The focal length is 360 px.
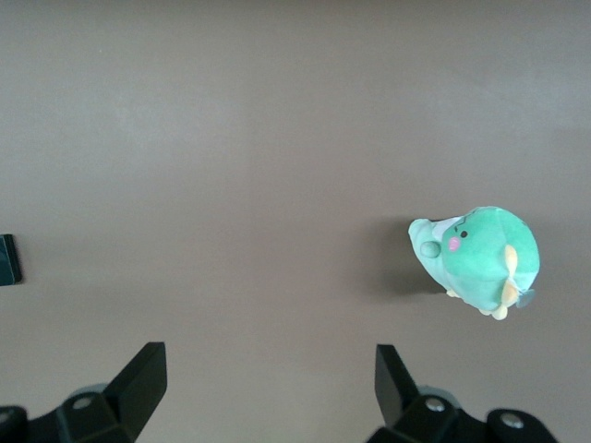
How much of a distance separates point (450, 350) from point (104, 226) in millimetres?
610

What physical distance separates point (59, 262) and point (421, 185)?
0.604 m

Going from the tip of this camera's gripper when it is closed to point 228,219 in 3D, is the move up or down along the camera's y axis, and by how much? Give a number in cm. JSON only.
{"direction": "up", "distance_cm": 6.6}

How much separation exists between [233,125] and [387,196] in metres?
0.262

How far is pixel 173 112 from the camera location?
0.543 meters

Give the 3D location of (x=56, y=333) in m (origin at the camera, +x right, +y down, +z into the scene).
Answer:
(-0.418, 0.192, 0.613)

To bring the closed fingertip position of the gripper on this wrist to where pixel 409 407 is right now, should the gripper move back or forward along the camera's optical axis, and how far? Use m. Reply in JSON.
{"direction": "back", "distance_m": 0.057}

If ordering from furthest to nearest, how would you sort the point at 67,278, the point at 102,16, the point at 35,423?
the point at 67,278 > the point at 102,16 > the point at 35,423

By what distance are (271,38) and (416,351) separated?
1.809 ft

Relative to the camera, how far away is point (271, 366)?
0.615 metres

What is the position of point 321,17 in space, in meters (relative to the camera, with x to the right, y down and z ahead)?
(0.035, -0.297, 0.514)

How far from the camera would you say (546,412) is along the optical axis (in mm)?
617

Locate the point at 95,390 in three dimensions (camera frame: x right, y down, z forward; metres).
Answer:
(-0.072, 0.060, 0.127)

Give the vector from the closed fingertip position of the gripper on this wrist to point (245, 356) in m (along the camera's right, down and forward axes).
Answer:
(-0.080, 0.171, 0.450)

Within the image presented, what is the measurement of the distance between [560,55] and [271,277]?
54.4 centimetres

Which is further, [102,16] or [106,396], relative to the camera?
[102,16]

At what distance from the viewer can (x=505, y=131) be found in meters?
0.536

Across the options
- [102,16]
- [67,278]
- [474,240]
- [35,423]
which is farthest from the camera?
[67,278]

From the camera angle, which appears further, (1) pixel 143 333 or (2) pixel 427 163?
(1) pixel 143 333

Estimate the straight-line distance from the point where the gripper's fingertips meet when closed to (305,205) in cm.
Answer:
41.0

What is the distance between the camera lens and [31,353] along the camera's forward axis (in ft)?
2.037

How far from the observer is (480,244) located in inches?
15.72

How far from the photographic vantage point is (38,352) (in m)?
0.620

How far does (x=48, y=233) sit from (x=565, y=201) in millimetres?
830

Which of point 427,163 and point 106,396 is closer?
point 106,396

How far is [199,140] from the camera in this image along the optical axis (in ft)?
1.803

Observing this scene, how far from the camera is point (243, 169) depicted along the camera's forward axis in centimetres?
55.6
